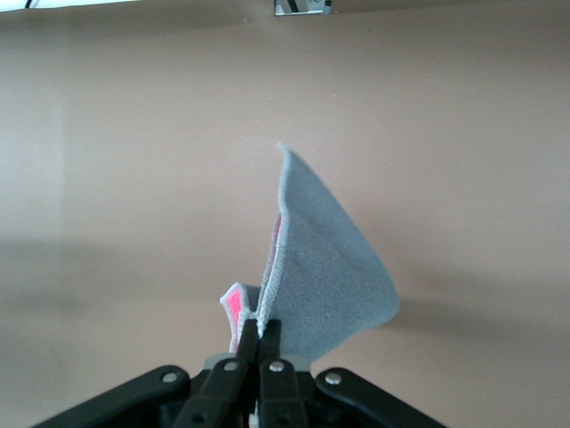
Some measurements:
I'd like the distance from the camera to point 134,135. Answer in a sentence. Along the camera's viewing axis, point 134,135 is 584 millimetres out.
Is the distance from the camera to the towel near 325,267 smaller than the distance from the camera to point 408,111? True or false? True.
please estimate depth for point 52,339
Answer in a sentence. From where the picture was taken, point 52,339 is about 637 millimetres away.
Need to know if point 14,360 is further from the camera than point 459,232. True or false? True.
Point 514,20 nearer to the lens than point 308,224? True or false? False.
